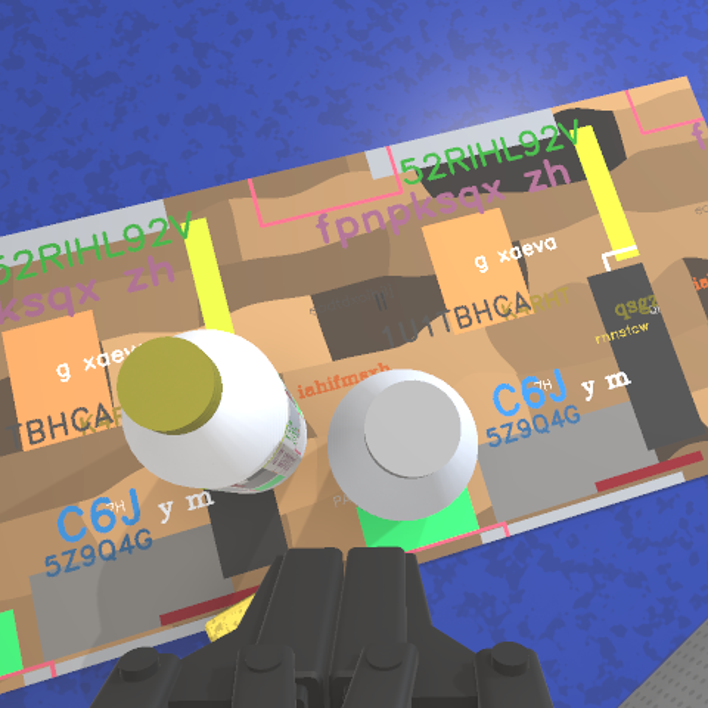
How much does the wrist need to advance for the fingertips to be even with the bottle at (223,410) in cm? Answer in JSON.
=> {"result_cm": 12.7}
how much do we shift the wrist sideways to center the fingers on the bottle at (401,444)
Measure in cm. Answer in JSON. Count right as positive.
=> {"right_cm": 0.9}
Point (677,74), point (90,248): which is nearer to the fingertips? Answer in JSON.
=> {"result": "point (90,248)"}
